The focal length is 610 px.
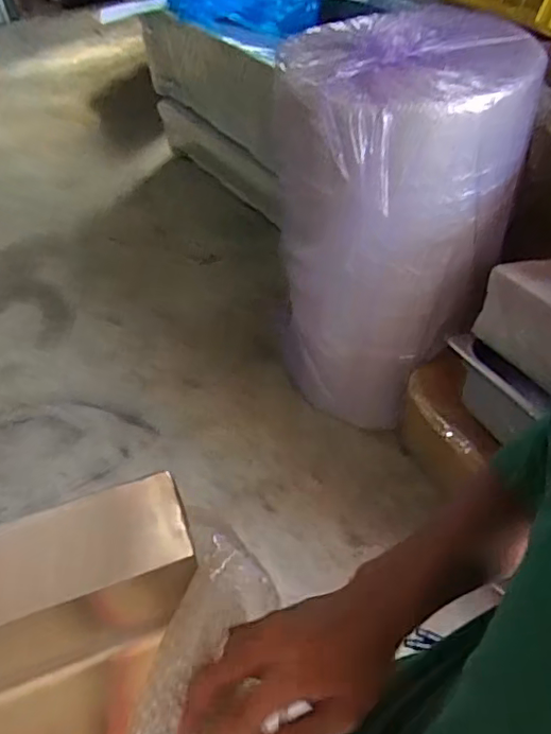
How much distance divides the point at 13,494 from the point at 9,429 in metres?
0.274

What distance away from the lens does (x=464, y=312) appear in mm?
1599

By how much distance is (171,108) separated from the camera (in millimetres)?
2700

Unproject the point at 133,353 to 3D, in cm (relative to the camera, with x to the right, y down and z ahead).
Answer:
(-48.6, -4.5, 209.1)

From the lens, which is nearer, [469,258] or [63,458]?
[469,258]

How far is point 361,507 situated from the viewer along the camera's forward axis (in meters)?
1.724

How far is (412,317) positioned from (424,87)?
1.770ft

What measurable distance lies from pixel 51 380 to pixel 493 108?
157.3 cm

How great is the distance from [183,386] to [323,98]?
42.48 inches

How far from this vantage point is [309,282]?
1497 millimetres

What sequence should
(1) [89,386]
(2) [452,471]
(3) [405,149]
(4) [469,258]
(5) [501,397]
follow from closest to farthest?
(3) [405,149] < (5) [501,397] < (4) [469,258] < (2) [452,471] < (1) [89,386]

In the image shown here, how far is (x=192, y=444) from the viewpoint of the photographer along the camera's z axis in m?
1.811

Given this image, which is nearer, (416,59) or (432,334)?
(416,59)

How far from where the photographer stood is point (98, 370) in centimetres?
206.9

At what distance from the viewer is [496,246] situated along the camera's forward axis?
1512 mm

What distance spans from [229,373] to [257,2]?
130.4cm

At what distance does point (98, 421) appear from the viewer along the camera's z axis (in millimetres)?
1914

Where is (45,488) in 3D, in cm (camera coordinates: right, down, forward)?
(-65.8, 34.7, 174.1)

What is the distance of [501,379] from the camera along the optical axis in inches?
49.83

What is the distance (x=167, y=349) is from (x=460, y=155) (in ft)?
4.018

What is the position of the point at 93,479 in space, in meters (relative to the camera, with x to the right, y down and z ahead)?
(-0.528, 0.329, 1.774)

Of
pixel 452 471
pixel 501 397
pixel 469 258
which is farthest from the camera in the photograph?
pixel 452 471

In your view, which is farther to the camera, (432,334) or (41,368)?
(41,368)
